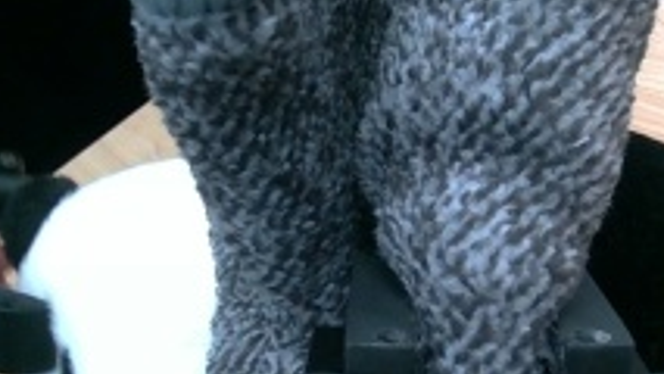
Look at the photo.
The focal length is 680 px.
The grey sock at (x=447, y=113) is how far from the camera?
8.1 cm.
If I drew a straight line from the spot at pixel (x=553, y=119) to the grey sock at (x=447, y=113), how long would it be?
1.2 cm.
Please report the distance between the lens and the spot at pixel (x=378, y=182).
9.0 cm.
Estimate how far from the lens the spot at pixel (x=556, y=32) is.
7.6 cm.
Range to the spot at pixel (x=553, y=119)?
7.7 cm.
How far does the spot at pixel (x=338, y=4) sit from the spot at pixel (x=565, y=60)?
3.1 cm.
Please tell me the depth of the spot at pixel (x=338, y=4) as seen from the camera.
9.2 cm.
